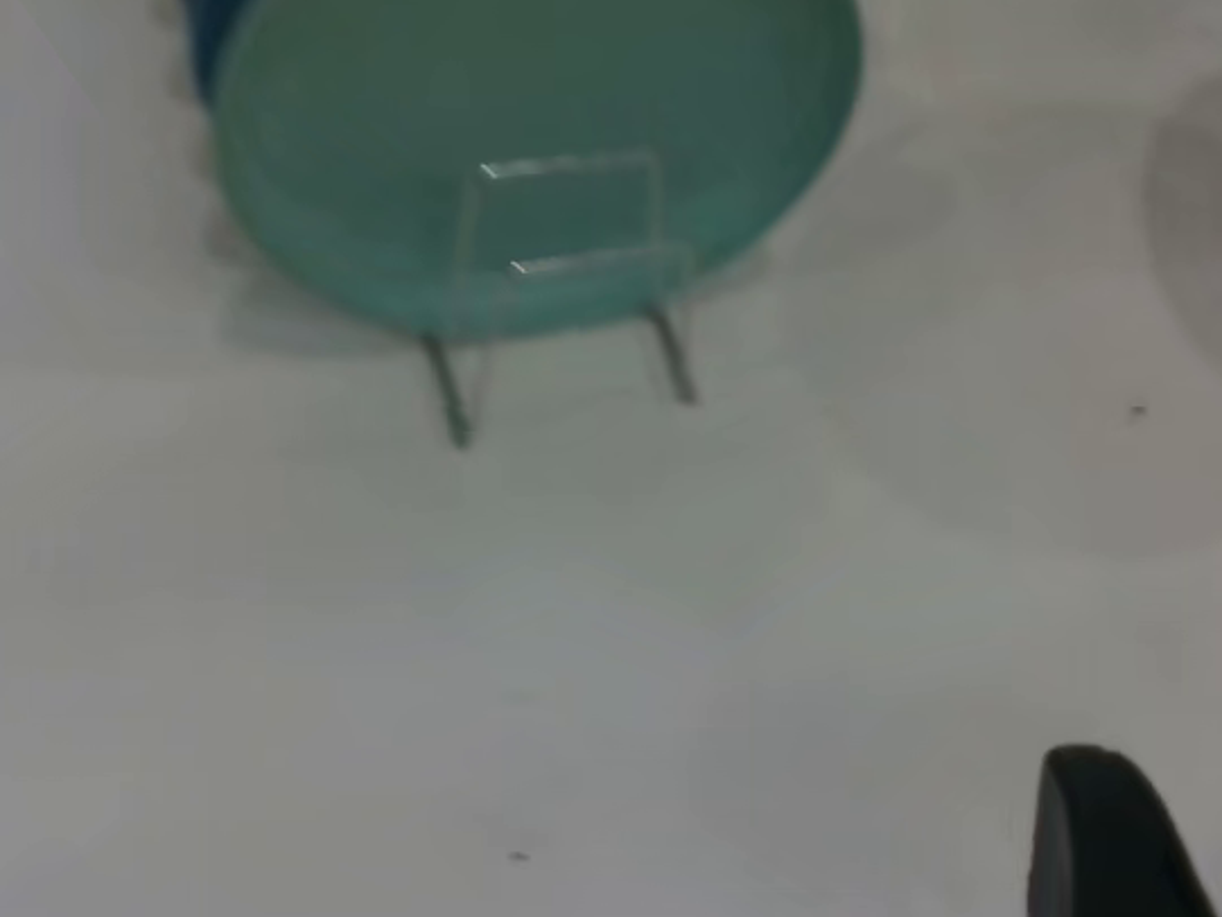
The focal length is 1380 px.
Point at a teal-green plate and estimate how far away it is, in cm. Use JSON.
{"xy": [369, 86], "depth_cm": 40.5}
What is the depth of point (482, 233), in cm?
47.0
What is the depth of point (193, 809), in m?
0.43
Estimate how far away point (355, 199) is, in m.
0.44
